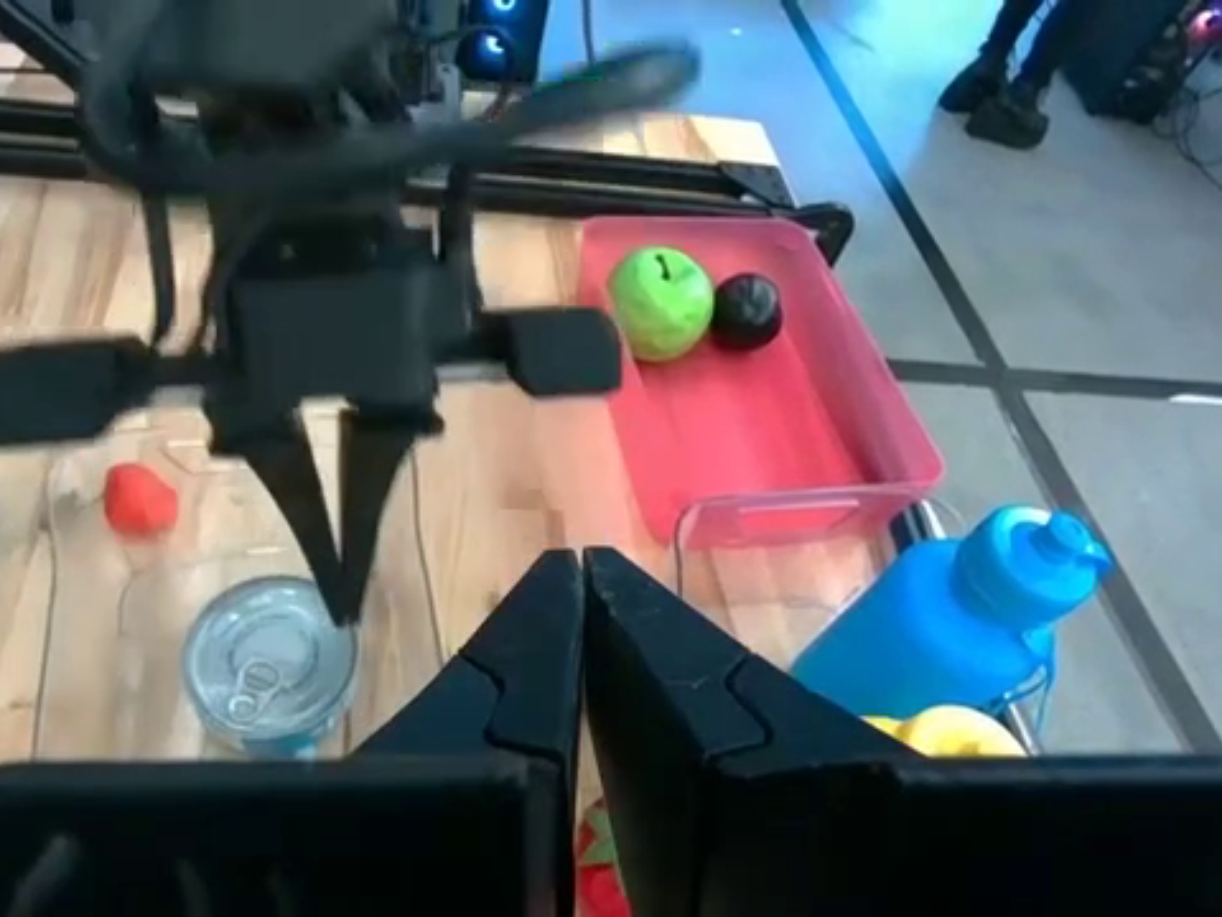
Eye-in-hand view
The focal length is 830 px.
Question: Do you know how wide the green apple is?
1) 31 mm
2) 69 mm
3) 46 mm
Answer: 2

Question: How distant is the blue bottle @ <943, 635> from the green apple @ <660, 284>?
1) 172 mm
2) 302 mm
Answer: 2

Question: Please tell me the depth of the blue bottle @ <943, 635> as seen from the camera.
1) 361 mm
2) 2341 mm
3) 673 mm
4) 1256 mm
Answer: 1

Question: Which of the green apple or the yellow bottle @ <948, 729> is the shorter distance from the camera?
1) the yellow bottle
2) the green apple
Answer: 1

